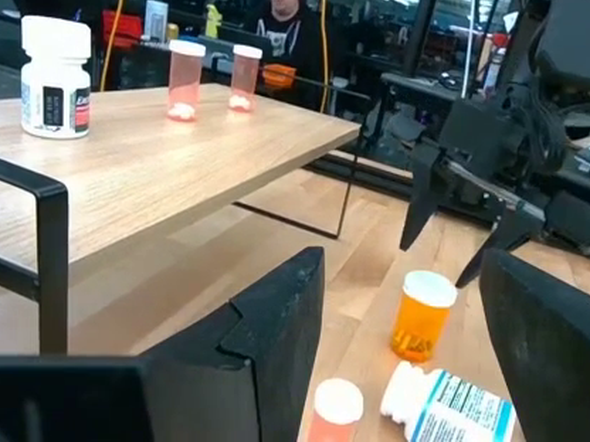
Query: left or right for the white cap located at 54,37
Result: left
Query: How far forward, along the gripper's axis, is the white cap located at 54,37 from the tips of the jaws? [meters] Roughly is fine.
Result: roughly 0.18 m
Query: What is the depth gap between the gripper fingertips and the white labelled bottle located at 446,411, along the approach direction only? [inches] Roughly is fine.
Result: roughly 5 in
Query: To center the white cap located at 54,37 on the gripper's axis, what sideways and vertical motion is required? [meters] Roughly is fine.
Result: 0.19 m left, 0.05 m up
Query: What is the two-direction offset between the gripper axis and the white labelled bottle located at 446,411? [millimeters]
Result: 43 mm right, 177 mm down
